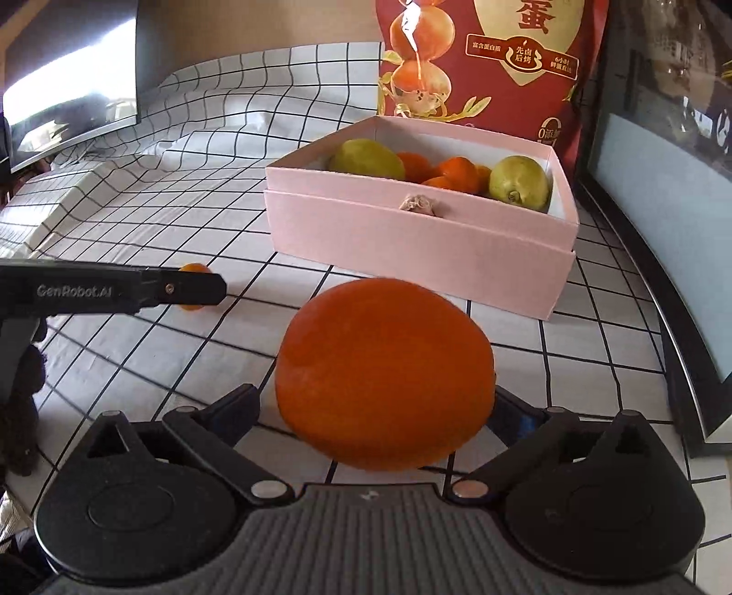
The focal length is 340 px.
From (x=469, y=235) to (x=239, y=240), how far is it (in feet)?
0.61

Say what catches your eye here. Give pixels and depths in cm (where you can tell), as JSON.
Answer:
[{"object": "large orange", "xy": [384, 373]}, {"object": "small orange", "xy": [196, 268]}, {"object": "pink box", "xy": [411, 256], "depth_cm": 20.4}, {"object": "dark monitor", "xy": [68, 68]}]

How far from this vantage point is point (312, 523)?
0.154 ft

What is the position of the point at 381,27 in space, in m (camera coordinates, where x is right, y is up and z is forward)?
(0.014, 0.343, 0.314)

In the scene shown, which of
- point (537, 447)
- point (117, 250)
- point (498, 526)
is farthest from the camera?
point (117, 250)

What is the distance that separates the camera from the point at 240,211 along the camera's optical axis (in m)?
0.31

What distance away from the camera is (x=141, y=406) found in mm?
146

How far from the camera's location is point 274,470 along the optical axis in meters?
0.13

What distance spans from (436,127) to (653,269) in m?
0.25

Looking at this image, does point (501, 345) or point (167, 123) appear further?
point (167, 123)

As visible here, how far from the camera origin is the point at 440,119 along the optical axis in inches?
12.98

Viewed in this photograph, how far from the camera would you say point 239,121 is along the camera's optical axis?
1.409 feet

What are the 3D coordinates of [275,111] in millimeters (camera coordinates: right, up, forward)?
(-136, 279, 417)

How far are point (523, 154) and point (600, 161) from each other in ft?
0.36

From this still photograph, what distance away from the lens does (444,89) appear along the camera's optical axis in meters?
0.31

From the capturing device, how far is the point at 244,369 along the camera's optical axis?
6.67 inches

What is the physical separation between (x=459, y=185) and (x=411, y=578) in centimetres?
29.2

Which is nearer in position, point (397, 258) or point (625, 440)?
point (625, 440)
